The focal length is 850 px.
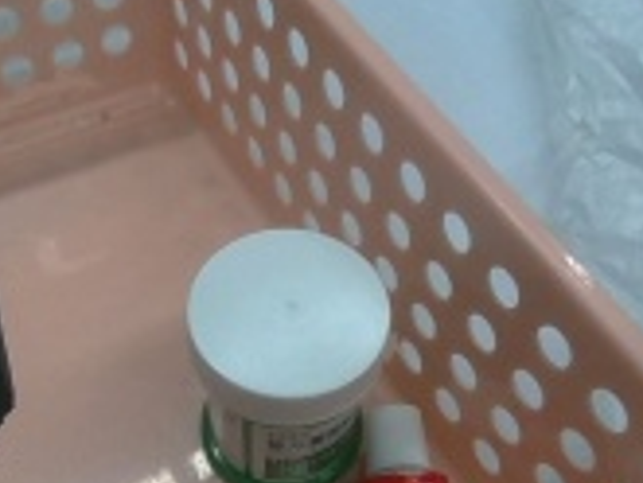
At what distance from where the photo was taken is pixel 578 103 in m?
0.282

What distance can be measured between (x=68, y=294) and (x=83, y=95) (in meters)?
0.068

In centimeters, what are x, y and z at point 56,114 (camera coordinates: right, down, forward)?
(-7.9, -3.8, 26.3)

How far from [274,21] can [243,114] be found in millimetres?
40

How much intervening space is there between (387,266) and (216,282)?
44 millimetres

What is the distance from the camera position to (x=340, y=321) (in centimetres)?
16.6

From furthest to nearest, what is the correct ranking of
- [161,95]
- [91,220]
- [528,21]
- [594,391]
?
[528,21]
[161,95]
[91,220]
[594,391]

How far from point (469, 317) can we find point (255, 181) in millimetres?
94

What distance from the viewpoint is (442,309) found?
0.181 m

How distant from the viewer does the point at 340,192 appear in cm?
20.2

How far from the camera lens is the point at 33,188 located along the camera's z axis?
9.83 inches

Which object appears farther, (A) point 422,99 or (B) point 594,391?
(A) point 422,99

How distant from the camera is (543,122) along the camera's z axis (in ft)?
0.927

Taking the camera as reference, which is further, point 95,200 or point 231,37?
point 95,200

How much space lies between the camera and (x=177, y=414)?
0.211 metres

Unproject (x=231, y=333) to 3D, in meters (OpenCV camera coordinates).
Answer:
(-0.017, 0.018, 0.163)

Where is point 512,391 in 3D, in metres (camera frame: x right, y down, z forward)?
(0.039, 0.030, 0.168)

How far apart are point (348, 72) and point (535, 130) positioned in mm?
120

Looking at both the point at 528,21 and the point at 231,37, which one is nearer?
the point at 231,37

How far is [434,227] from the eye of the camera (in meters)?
0.172

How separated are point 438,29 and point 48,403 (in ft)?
0.615

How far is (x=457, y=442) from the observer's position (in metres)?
0.196

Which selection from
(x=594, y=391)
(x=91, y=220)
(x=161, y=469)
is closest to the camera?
(x=594, y=391)
